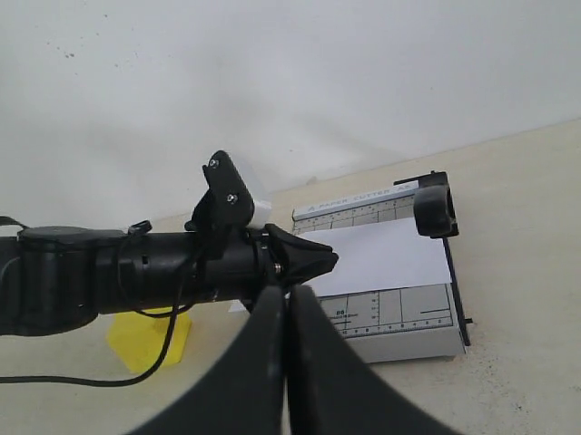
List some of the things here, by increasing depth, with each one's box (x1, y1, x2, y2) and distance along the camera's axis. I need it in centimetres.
- paper cutter: [293, 172, 471, 362], 36.6 cm
- white paper sheet: [300, 218, 451, 296], 45.2 cm
- yellow foam block: [106, 308, 192, 373], 48.1 cm

